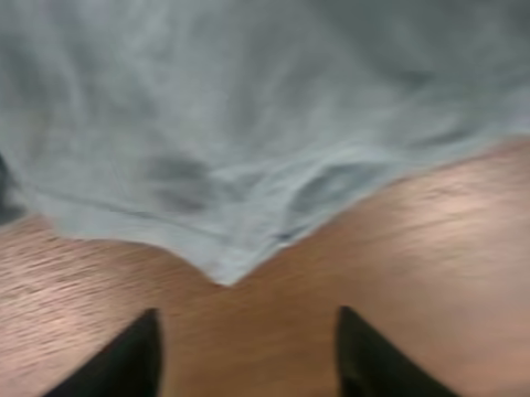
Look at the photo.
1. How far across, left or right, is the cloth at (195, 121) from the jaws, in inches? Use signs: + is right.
-0.7
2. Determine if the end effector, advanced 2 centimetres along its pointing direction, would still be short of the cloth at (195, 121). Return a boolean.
True
